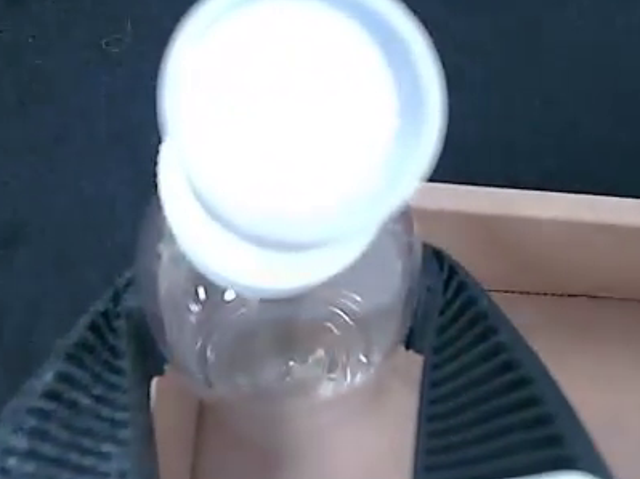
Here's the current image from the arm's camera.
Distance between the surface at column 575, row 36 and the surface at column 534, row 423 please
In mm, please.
146 mm
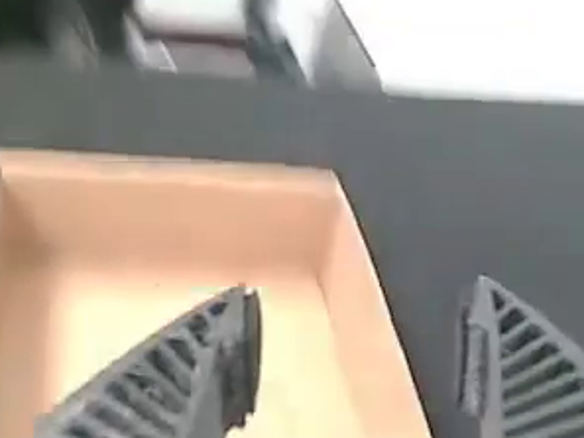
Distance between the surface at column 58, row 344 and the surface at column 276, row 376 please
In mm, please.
84 mm
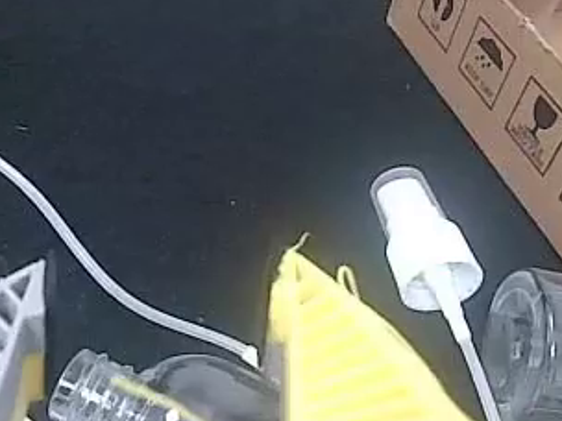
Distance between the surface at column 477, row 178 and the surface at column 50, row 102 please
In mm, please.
156 mm
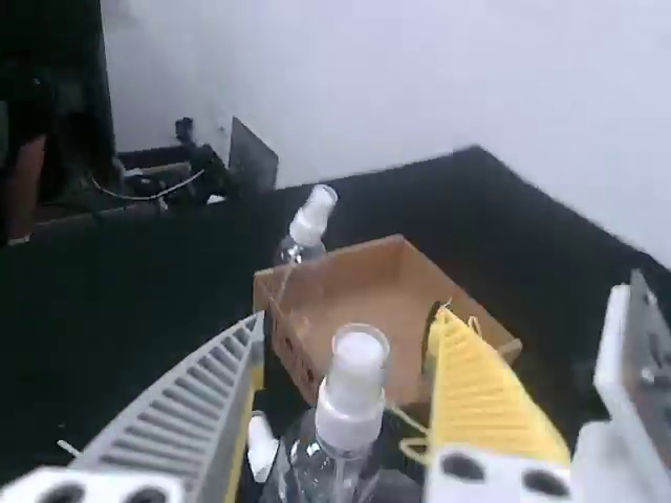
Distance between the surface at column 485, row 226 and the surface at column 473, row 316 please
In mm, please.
240 mm
